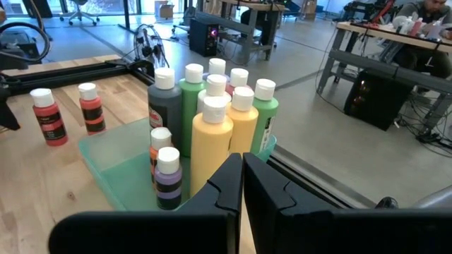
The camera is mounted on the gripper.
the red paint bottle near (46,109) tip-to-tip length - 0.101 m.
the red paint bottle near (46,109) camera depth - 0.364 m.
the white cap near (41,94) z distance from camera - 0.354 m.
